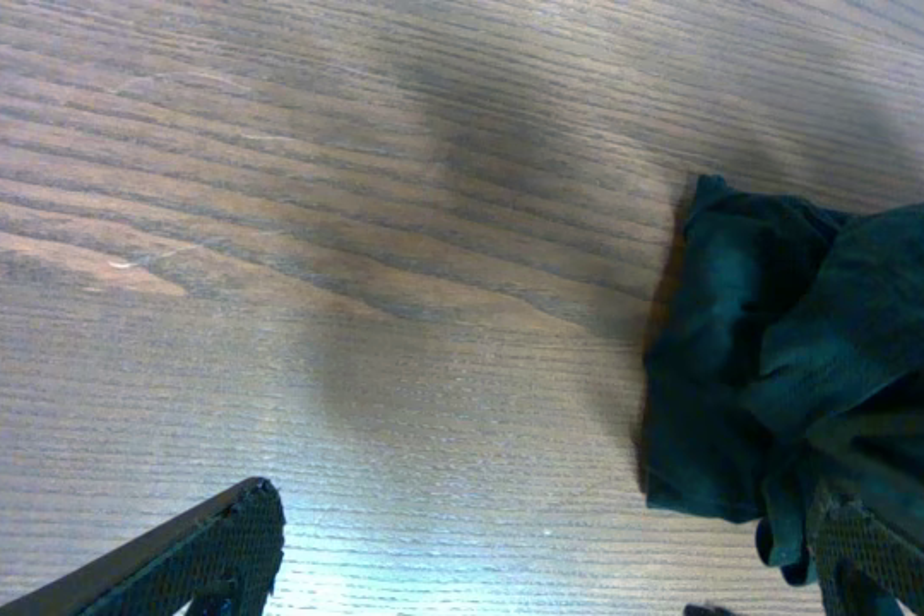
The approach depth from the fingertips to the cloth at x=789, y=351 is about 109 mm.
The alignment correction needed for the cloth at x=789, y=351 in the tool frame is 95 mm right and 33 mm down.
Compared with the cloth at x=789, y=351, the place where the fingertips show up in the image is lower.
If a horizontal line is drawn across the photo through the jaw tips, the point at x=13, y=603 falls below it.
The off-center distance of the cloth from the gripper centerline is 95 mm right.
